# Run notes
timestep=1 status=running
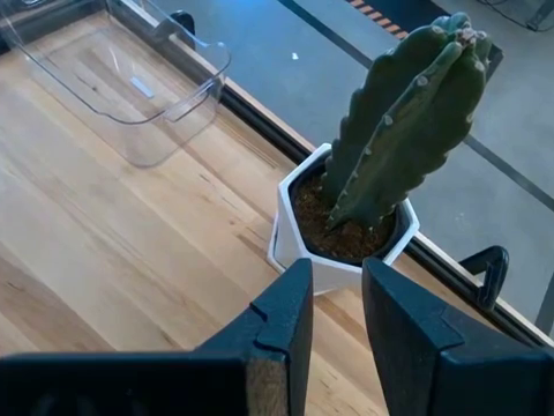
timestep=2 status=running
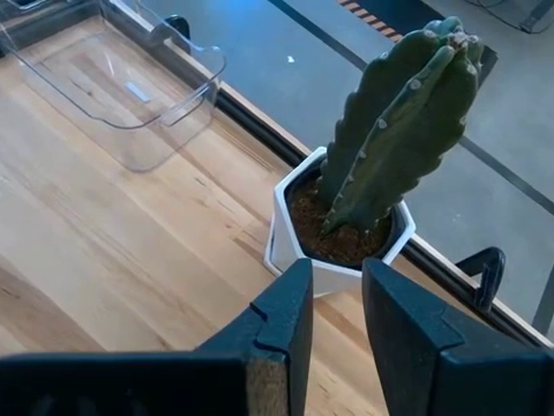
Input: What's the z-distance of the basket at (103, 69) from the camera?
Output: 55.4 cm
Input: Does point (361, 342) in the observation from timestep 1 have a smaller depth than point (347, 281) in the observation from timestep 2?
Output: no
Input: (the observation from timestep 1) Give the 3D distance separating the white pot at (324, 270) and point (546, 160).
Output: 208.2 cm
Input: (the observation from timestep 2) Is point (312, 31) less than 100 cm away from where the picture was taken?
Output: no
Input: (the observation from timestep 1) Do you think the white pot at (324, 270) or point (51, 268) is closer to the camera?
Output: the white pot at (324, 270)
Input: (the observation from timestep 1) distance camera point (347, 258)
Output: 35.0 cm
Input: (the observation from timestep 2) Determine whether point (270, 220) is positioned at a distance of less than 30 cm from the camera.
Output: no
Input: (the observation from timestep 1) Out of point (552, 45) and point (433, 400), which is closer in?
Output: point (433, 400)
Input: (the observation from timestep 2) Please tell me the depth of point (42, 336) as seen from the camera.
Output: 39.3 cm
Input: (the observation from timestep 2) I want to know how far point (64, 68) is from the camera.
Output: 54.2 cm
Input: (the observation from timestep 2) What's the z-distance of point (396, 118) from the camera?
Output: 19.7 cm
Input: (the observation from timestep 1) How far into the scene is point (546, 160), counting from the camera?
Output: 187.2 cm
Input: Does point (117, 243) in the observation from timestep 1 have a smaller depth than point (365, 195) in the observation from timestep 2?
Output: no
